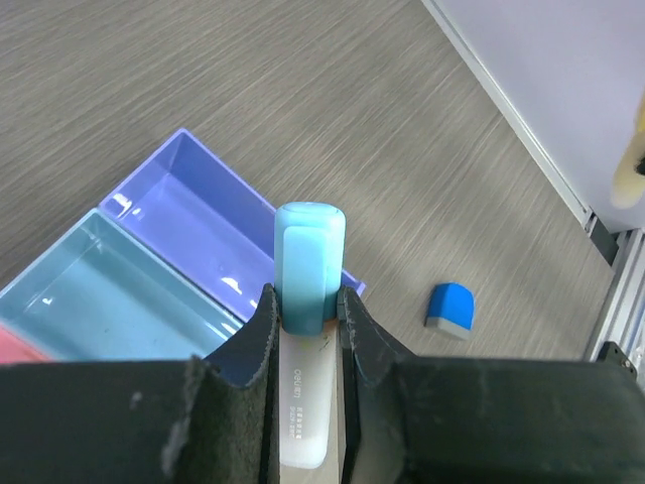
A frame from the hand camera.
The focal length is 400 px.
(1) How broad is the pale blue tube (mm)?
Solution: 22 mm
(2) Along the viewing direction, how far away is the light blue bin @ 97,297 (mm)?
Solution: 274 mm
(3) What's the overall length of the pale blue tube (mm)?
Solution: 44 mm
